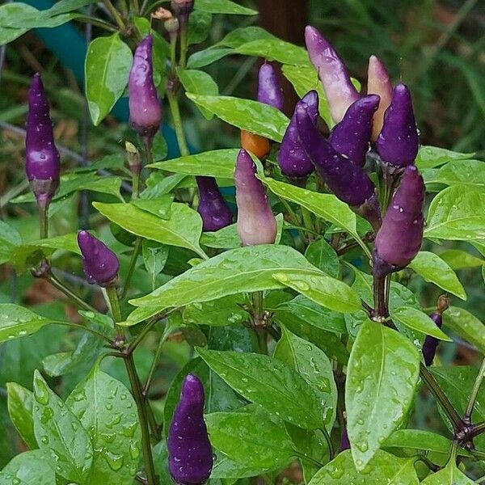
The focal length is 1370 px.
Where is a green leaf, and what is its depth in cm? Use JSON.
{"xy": [229, 276], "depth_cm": 36.1}
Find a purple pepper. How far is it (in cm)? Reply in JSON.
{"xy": [41, 145], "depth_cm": 46.9}
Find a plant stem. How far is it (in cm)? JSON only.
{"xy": [441, 398], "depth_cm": 39.1}
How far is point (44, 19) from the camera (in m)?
0.51
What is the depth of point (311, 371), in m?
0.42
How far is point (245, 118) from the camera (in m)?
0.44
